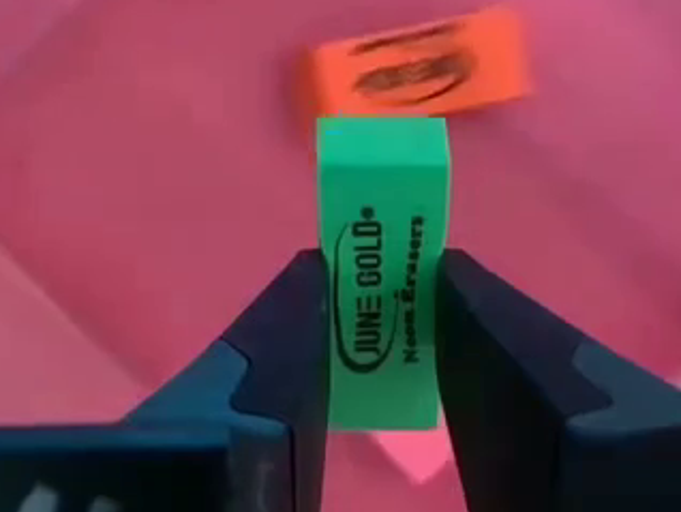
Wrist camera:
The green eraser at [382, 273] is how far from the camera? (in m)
From the lens, the green eraser at [382, 273] is about 0.098 m away.
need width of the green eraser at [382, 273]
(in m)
The physical width of the green eraser at [382, 273] comes out to 0.015 m.
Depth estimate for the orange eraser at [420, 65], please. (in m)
The distance between the camera and the orange eraser at [420, 65] comes out to 0.154 m.
